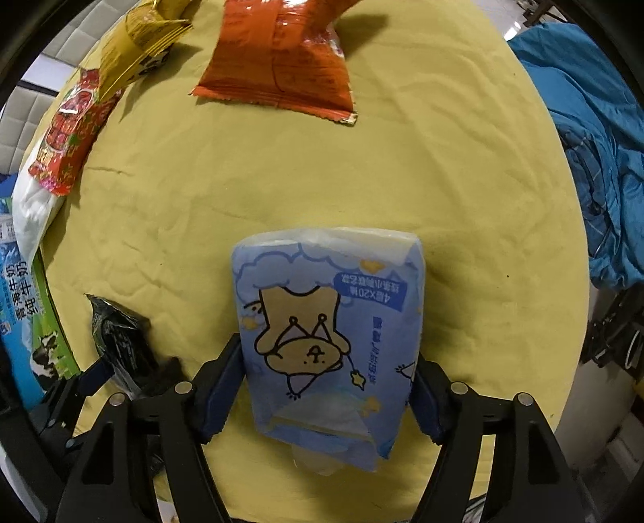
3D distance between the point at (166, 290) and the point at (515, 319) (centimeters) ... 18.9
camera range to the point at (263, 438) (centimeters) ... 13.8
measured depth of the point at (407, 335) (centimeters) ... 7.7
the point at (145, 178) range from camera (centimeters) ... 11.3
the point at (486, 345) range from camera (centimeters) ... 10.0
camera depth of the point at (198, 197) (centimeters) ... 10.9
